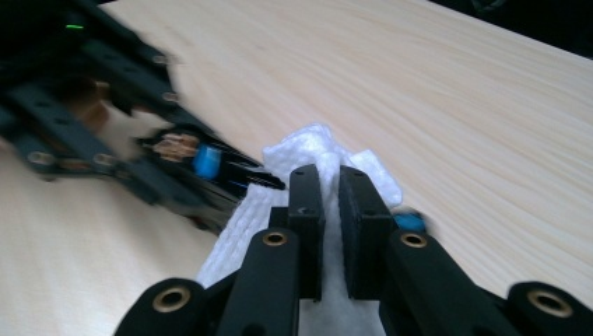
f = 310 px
lens-to-white wipe located at (308,151) distance: 0.09 m.
range to the spot at pixel (546,93): 0.28 m.
closer to camera (the spot at pixel (249,212) vs the spot at pixel (476,39)): The spot at pixel (249,212).
lens-to-spot at pixel (397,269) distance: 0.06 m.
depth of the spot at pixel (58,38): 0.14 m.
greater camera distance (the spot at pixel (267,87), the spot at pixel (490,230)): The spot at pixel (267,87).
Euclidean distance the spot at pixel (397,269) to the white wipe located at (308,151): 0.04 m.
